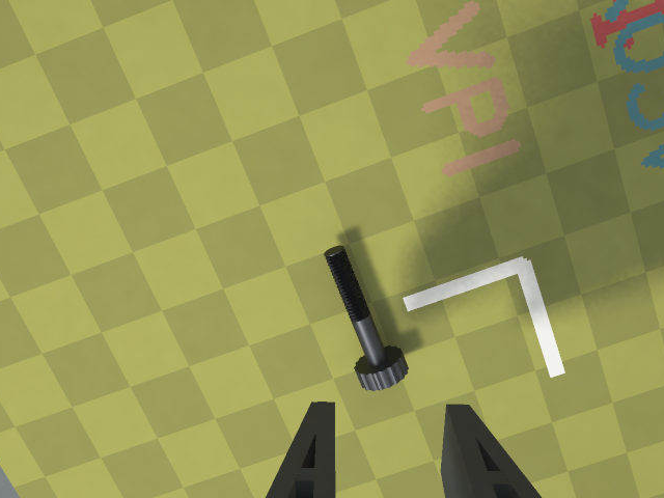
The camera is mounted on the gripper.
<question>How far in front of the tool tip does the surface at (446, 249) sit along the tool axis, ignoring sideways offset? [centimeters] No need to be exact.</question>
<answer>3</answer>
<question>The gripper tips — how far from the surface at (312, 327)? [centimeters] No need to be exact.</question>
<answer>3</answer>
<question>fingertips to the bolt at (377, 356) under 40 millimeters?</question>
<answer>Yes</answer>
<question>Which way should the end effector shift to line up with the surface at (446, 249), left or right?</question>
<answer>right</answer>
